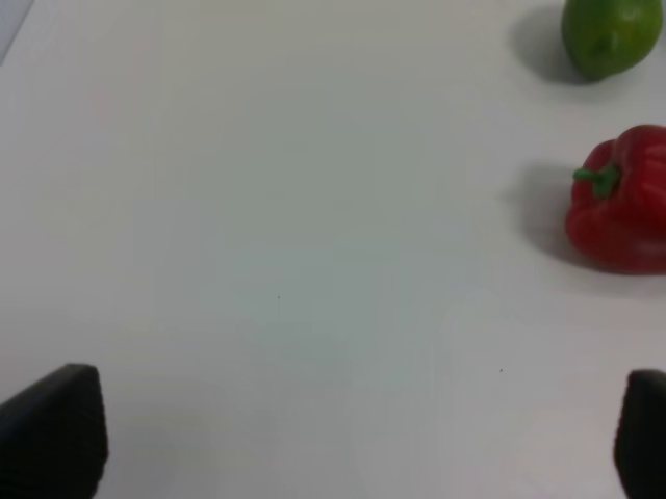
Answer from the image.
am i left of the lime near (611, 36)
yep

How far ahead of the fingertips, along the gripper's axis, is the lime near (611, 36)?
338mm in the pointing direction.

